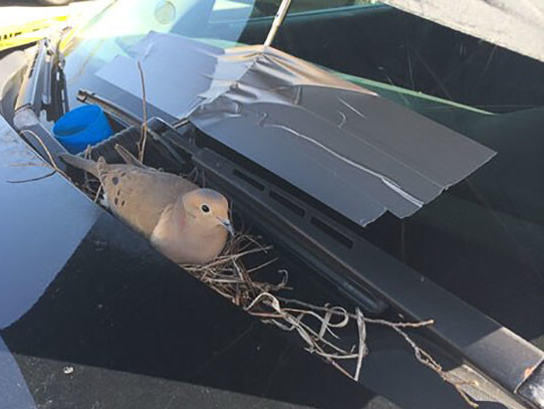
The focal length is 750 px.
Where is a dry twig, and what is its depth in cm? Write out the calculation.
Pixel: (143, 114)
Opposite edges: (140, 61), (143, 162)
Size in the image = sqrt((143 - 140)^2 + (162 - 61)^2) = 101 px
True size ≈ 13.6 cm
Depth = focal length * true size / size in the image = 750 * 13.6 / 101 = 101.0 cm
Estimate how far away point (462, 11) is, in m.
0.784
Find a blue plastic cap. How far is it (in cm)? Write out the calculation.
Pixel: (81, 128)
Opposite edges: (55, 137), (106, 119)
Size in the image = sqrt((106 - 55)^2 + (137 - 119)^2) = 54 px
True size ≈ 7.9 cm
Depth = focal length * true size / size in the image = 750 * 7.9 / 54 = 109.7 cm
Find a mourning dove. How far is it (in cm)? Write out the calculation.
Pixel: (164, 207)
Opposite edges: (61, 155), (224, 245)
Size in the image = sqrt((224 - 61)^2 + (245 - 155)^2) = 186 px
True size ≈ 22.0 cm
Depth = focal length * true size / size in the image = 750 * 22.0 / 186 = 88.7 cm
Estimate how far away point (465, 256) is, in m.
0.844
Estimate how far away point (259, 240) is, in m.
0.902
